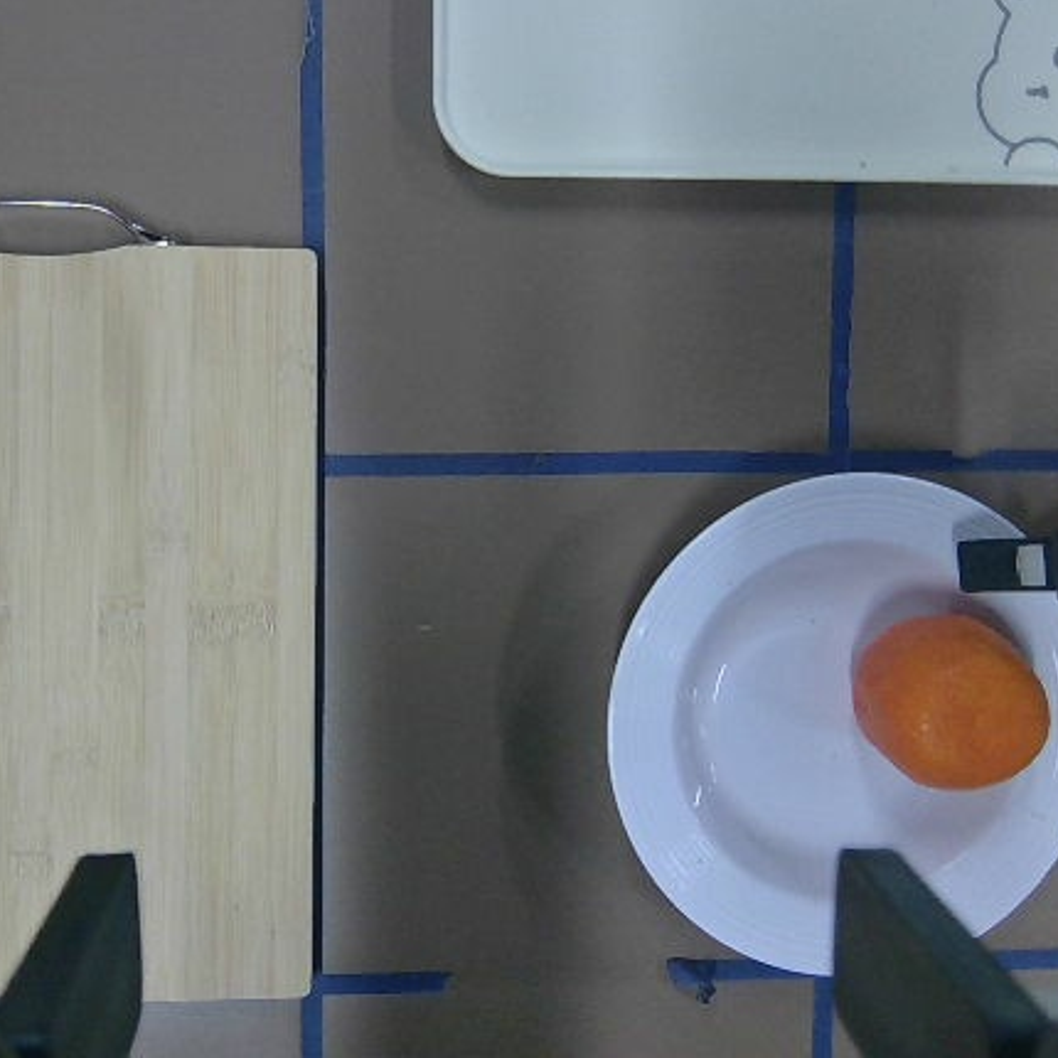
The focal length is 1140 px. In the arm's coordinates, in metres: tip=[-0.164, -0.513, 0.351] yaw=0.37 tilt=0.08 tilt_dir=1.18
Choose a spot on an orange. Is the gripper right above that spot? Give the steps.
Orange: at (948, 700)
Spot straight below the gripper: (373, 560)
Gap right in the picture ≈ 0.232 m
Gap up in the picture ≈ -0.051 m
Picture right, in the arm's axes = (cos(yaw), sin(yaw)) = (cos(0.37), sin(0.37)) = (0.932, 0.362)
Picture up, in the arm's axes = (-sin(yaw), cos(yaw)) = (-0.362, 0.932)
Move = gap right · picture right + gap up · picture up = 0.232 · (0.932, 0.362) + (-0.051) · (-0.362, 0.932) = (0.235, 0.036) m
Goal = tip + move = (-0.164, -0.513) + (0.235, 0.036) = (0.071, -0.477) m
Distance to move = √(0.235² + 0.036²) = 0.238 m
Lined up (within 0.02 m)? 0.238 ≥ 0.02, so no
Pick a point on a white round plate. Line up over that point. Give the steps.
White round plate: at (751, 776)
Spot straight below the gripper: (373, 560)
Gap right in the picture ≈ 0.174 m
Gap up in the picture ≈ -0.102 m
Picture right, in the arm's axes = (cos(yaw), sin(yaw)) = (cos(0.37), sin(0.37)) = (0.932, 0.362)
Picture up, in the arm's axes = (-sin(yaw), cos(yaw)) = (-0.362, 0.932)
Move = gap right · picture right + gap up · picture up = 0.174 · (0.932, 0.362) + (-0.102) · (-0.362, 0.932) = (0.199, -0.032) m
Goal = tip + move = (-0.164, -0.513) + (0.199, -0.032) = (0.035, -0.545) m
Distance to move = √(0.199² + (-0.032)²) = 0.202 m
Lined up already (within 0.02 m)? 0.202 ≥ 0.02, so no
